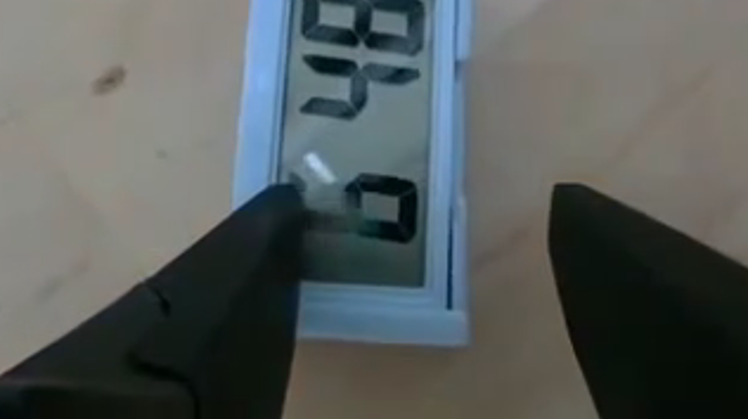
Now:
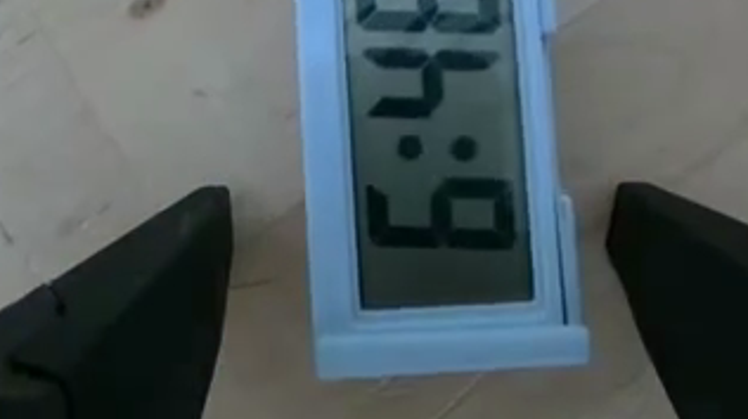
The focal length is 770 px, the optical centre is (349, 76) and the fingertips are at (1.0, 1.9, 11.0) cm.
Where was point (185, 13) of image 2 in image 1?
[144, 85]
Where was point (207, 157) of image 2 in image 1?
[171, 209]
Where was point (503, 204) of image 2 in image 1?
[407, 202]
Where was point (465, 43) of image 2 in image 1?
[390, 60]
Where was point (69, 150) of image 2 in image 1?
[47, 218]
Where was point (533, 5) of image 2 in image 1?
[451, 33]
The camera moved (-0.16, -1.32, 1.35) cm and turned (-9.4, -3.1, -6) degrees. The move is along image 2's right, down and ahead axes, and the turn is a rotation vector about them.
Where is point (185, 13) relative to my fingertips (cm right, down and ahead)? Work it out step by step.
In image 1: (144, 85)
Lens distortion: small
Corrected for the turn = (144, 85) rotated by (9.4, 3.1, 6) degrees = (192, -61)
Shift in y = -61 − 13 = -74 px
Pixels from centre = -61 − 76 = -137 px
Depth = (focal length × move down − pixels from centre × move ahead) / shift = (770 × (-1.32) − (-137) × 1.35) / (-74) = (-1016.4 − (-184.95)) / (-74) = -831.45 / (-74) = 11.2 cm
Right of the camera = (x − centre x) × depth / focal length = (185 − 349) × 11.2 / 770 = -2.4 cm
Down from the camera = (y − centre y) × depth / focal length = (13 − 76) × 11.2 / 770 = -0.9 cm
Offset = (right, down, depth) − fingertips = (-2.4, -0.9, 11.2) − (1.0, 1.9, 11.0) = (-3.4, -2.8, 0.2) cm
If I closed now, would that point be between the fingertips? no
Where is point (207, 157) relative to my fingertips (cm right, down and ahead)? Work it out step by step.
In image 1: (171, 209)
Lens distortion: small
Corrected for the turn = (171, 209) rotated by (9.4, 3.1, 6) degrees = (210, 64)
Shift in y = 64 − 157 = -93 px
Pixels from centre = 64 − 76 = -12 px
Depth = (focal length × move down − pixels from centre × move ahead) / shift = (770 × (-1.32) − (-12) × 1.35) / (-93) = (-1016.4 − (-16.2)) / (-93) = -1000.2 / (-93) = 10.8 cm
Right of the camera = (x − centre x) × depth / focal length = (207 − 349) × 10.8 / 770 = -2.0 cm
Down from the camera = (y − centre y) × depth / focal length = (157 − 76) × 10.8 / 770 = 1.1 cm
Offset = (right, down, depth) − fingertips = (-2.0, 1.1, 10.8) − (1.0, 1.9, 11.0) = (-3.0, -0.8, -0.2) cm
If I closed now, would that point be between the fingertips? maybe
